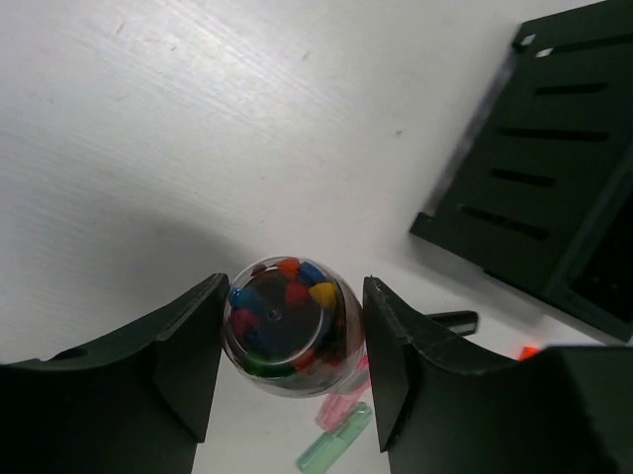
Question: How far away from the viewer does pixel (397, 299) sit in cm? Return JSON.
Answer: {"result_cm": 11.3}

Question: Work out how far pixel (459, 266) is from the camera's viewpoint. I need it in cm. Return JSON.
Answer: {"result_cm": 35.6}

Question: Is pixel (544, 18) more than 20 cm from where the picture was taken? Return JSON.
Answer: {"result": true}

Question: Say how much deeper pixel (167, 257) sits than pixel (69, 96). I need it in cm. Return JSON.
Answer: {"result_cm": 4.5}

Question: How far off is pixel (105, 152) from whoever took this picture in cm? Return JSON.
Answer: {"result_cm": 23.3}

